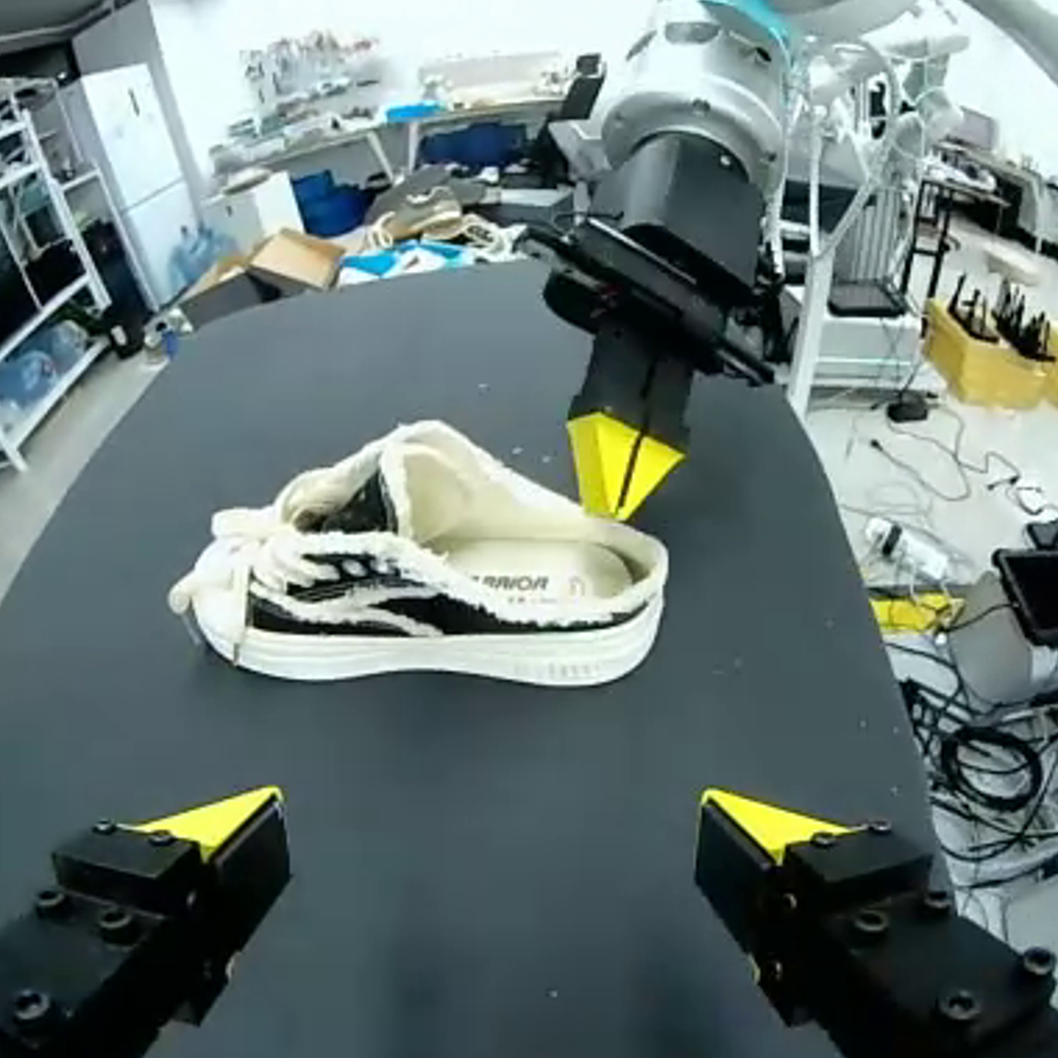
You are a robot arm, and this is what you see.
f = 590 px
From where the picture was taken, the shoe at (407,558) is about 23.5 cm away.
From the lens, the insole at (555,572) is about 31.3 cm away.
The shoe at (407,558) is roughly 12.3 cm across.
